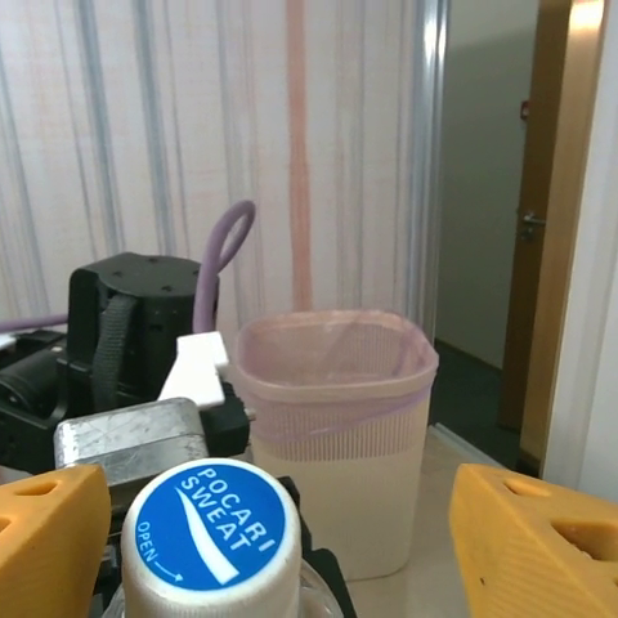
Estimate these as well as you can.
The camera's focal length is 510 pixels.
What is the lateral distance, with direction, from the gripper tips to the white cap at pixel (211, 547)? (Unit: inches) Use signs: + is right.

-0.4

